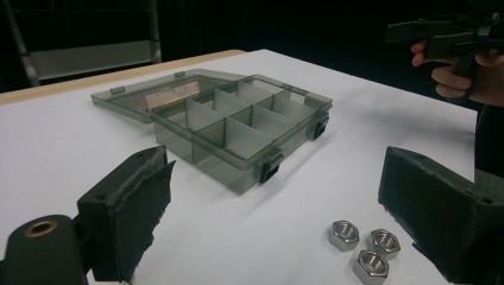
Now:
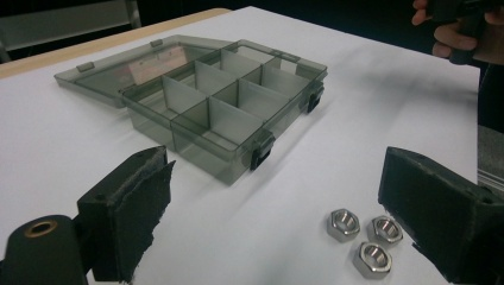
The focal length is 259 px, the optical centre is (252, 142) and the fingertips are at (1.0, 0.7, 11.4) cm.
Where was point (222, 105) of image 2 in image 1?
[237, 124]
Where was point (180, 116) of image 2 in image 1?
[200, 131]
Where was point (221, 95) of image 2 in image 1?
[237, 117]
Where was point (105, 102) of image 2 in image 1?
[134, 118]
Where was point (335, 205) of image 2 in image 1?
[337, 218]
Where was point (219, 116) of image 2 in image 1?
[233, 135]
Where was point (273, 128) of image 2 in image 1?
[282, 147]
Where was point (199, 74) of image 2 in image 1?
[217, 99]
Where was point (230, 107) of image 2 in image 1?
[244, 126]
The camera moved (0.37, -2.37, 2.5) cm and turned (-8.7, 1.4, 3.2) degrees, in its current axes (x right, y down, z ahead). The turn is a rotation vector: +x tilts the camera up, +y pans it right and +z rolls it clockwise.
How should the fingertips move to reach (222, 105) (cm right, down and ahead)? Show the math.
Match in image 1: (237, 124)
Lens distortion: small
Without the rotation = (237, 124) rotated by (8.7, -1.4, -3.2) degrees = (228, 85)
Shift in y = 85 - 105 = -20 px
Pixels from centre = 85 - 142 = -57 px
Depth = (focal length * move down - pixels from centre * move ahead) / shift = (259 * (-2.37) - (-57) * 2.5) / (-20) = (-613.83 - (-142.5)) / (-20) = -471.33 / (-20) = 23.6 cm
Right of the camera = (x - centre x) * depth / focal length = (222 - 252) * 23.6 / 259 = -2.7 cm
Down from the camera = (y - centre y) * depth / focal length = (105 - 142) * 23.6 / 259 = -3.4 cm
From the fingertips = (right, down, depth) - fingertips = (-2.7, -3.4, 23.6) - (1.0, 0.7, 11.4) = (-3.7, -4.1, 12.2) cm
Between the fingers? no
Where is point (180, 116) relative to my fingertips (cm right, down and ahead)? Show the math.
Match in image 1: (200, 131)
Lens distortion: small
Without the rotation = (200, 131) rotated by (8.7, -1.4, -3.2) degrees = (191, 94)
Shift in y = 94 - 116 = -22 px
Pixels from centre = 94 - 142 = -48 px
Depth = (focal length * move down - pixels from centre * move ahead) / shift = (259 * (-2.37) - (-48) * 2.5) / (-22) = (-613.83 - (-120)) / (-22) = -493.83 / (-22) = 22.4 cm
Right of the camera = (x - centre x) * depth / focal length = (180 - 252) * 22.4 / 259 = -6.2 cm
Down from the camera = (y - centre y) * depth / focal length = (116 - 142) * 22.4 / 259 = -2.2 cm
From the fingertips = (right, down, depth) - fingertips = (-6.2, -2.2, 22.4) - (1.0, 0.7, 11.4) = (-7.2, -2.9, 11.0) cm
Between the fingers? no
